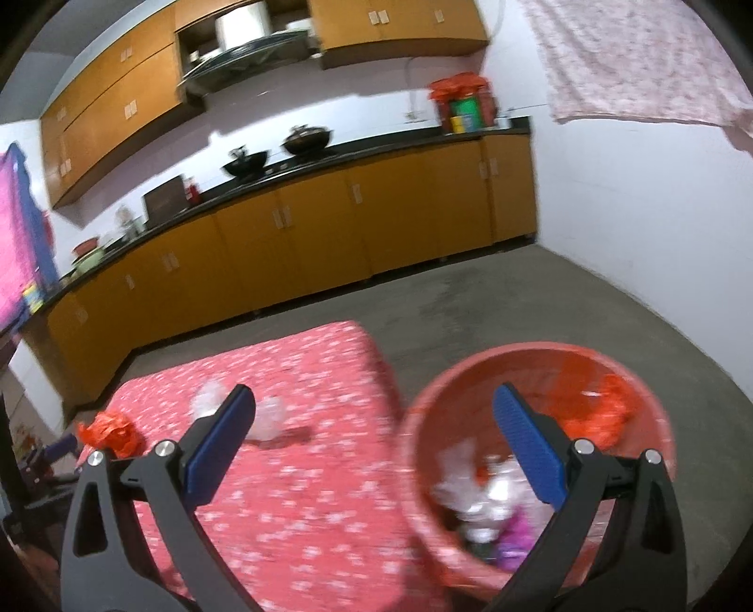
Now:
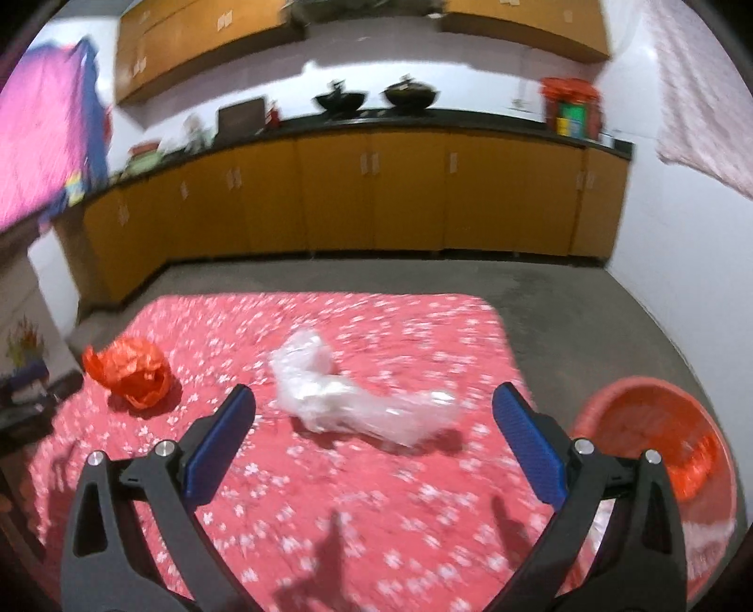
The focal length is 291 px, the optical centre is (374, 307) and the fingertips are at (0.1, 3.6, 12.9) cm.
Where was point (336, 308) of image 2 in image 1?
[240, 359]
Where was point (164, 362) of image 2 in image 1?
[131, 422]
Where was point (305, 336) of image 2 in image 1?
[212, 385]
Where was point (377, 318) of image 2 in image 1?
[266, 360]
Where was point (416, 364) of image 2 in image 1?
[287, 386]
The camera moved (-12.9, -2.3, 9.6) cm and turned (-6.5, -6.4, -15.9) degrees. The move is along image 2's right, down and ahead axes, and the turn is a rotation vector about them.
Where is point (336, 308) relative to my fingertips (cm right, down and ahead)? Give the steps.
In image 1: (240, 359)
Lens distortion: too large to triangulate
Estimated depth ≈ 35.6 cm
Right of the camera = (x − centre x) × depth / focal length = (336 − 374) × 35.6 / 291 = -4.6 cm
Down from the camera = (y − centre y) × depth / focal length = (308 − 307) × 35.6 / 291 = 0.1 cm
From the fingertips = (right, down, depth) − fingertips = (-4.6, 0.1, 35.6) − (0.1, 3.6, 12.9) = (-4.7, -3.5, 22.7) cm
Is that point where the fingertips would close? no
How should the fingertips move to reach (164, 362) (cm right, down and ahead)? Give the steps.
In image 1: (131, 422)
Lens distortion: too large to triangulate
Estimated depth ≈ 22.6 cm
Right of the camera ≈ -20.5 cm
Down from the camera ≈ 5.4 cm
From the fingertips = (right, down, depth) − fingertips = (-20.5, 5.4, 22.6) − (0.1, 3.6, 12.9) = (-20.6, 1.8, 9.7) cm
Is that point where the fingertips would close? no
